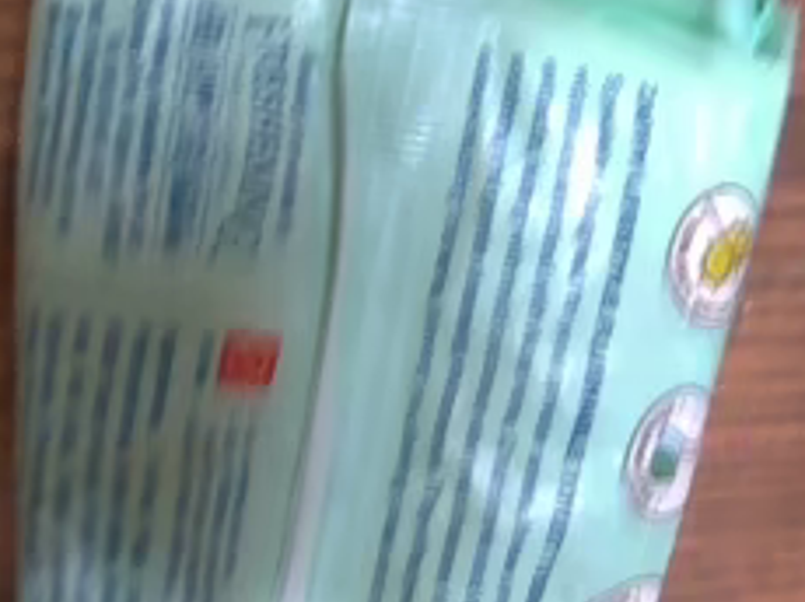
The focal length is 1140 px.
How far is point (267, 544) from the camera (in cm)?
10.8
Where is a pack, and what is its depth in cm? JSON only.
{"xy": [404, 117], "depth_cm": 10.1}
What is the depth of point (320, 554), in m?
0.109
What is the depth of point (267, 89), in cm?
9.5
